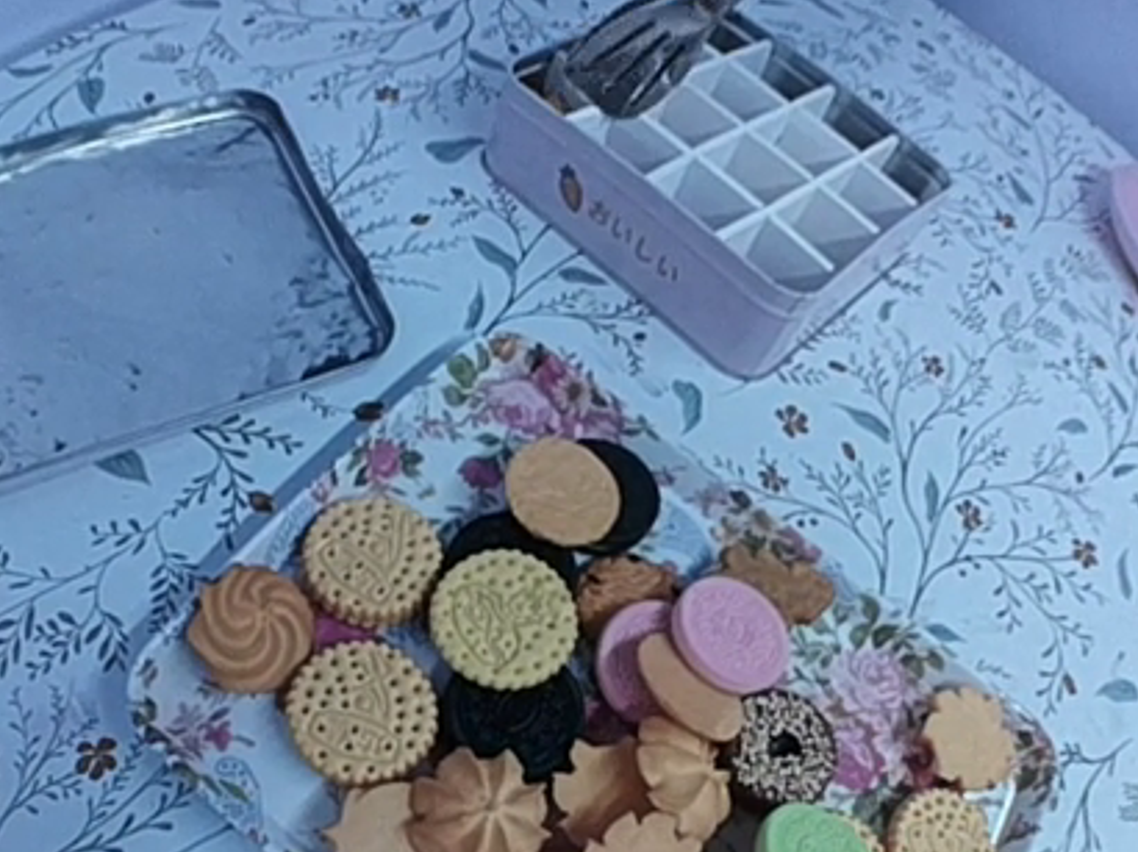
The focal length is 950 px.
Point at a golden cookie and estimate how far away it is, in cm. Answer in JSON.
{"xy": [362, 706], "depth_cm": 28.5}
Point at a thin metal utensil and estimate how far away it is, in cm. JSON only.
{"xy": [645, 48], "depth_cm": 38.5}
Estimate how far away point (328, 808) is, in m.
0.277
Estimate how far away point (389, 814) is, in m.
0.268
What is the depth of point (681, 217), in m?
0.373
